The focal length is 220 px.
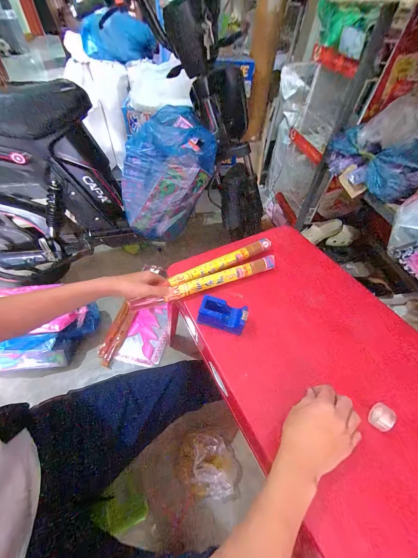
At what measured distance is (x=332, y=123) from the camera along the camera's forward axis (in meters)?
1.226

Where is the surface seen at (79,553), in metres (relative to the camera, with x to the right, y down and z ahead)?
(-0.226, 0.478, 0.364)

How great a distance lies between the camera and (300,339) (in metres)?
0.584

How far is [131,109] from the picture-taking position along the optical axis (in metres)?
1.091

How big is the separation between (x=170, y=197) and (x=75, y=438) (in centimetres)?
79.7

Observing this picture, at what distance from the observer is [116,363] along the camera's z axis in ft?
3.036

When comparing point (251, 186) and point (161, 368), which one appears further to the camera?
point (251, 186)

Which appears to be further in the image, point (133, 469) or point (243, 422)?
point (133, 469)

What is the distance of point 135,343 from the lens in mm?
975

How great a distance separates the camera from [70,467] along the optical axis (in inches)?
17.78

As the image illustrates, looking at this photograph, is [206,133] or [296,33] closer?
[206,133]

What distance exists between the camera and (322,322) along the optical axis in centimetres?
58.2

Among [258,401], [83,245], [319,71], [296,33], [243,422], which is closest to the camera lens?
[243,422]

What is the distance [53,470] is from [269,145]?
1.919m

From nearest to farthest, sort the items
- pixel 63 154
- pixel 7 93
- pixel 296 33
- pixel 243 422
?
pixel 243 422
pixel 7 93
pixel 63 154
pixel 296 33

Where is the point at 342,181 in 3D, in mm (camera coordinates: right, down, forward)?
(473, -345, 815)

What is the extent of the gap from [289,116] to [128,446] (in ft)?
5.745

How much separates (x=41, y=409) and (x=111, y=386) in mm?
152

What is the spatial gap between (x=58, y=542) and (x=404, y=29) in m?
1.573

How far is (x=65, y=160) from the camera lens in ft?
2.497

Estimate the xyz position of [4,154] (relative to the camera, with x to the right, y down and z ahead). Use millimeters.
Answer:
(-654, -396, 697)

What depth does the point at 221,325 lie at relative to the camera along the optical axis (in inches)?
18.77

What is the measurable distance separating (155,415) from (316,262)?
60.4 centimetres
